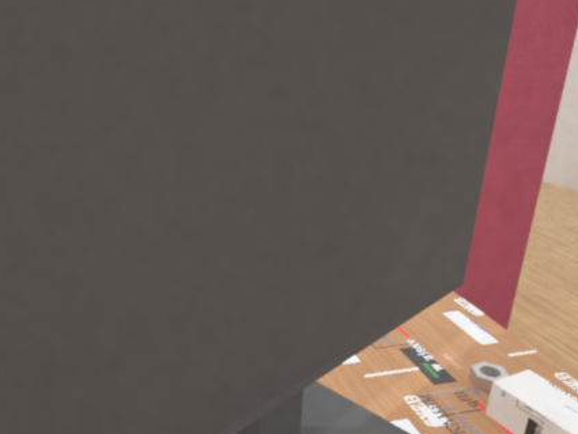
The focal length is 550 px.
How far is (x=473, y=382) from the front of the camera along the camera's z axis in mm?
602

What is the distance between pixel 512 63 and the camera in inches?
63.37

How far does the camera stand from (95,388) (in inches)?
11.20

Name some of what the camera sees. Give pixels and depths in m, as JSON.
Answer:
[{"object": "nut", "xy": [486, 376], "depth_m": 0.595}]

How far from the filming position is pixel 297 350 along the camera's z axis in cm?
43.1

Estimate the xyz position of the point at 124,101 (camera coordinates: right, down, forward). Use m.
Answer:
(-0.079, -0.056, 0.259)

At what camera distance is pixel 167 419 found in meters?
0.34

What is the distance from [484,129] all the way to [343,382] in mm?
295

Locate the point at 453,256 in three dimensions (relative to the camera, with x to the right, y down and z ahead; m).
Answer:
(0.171, 0.044, 0.616)

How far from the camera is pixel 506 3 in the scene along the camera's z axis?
549 mm

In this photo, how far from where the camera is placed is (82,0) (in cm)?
23.2

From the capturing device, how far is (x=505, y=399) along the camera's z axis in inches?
21.26
